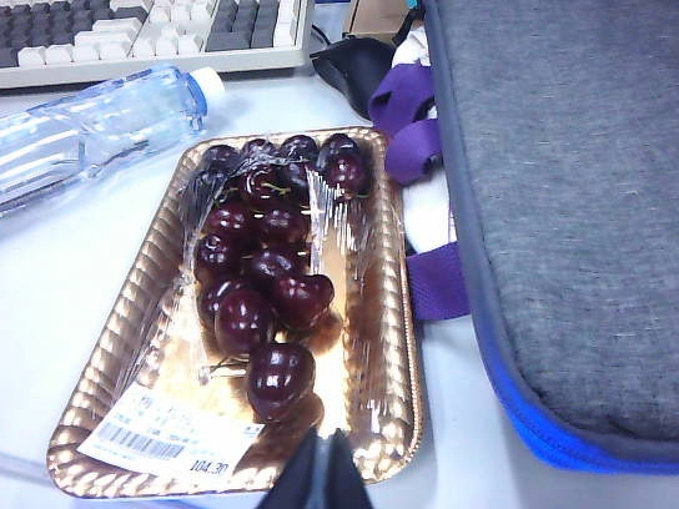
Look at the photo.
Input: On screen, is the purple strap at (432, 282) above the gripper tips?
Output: yes
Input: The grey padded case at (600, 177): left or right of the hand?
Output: right
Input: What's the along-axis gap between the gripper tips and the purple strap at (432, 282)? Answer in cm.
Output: roughly 14.7 centimetres
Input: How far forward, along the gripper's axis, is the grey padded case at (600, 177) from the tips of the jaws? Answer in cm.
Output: roughly 15.4 centimetres
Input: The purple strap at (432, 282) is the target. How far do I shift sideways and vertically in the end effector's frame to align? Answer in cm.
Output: right: 3.2 centimetres / down: 8.8 centimetres
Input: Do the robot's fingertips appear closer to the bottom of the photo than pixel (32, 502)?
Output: no
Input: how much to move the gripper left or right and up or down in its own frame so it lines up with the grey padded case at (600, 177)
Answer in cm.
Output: right: 10.1 centimetres / down: 3.4 centimetres
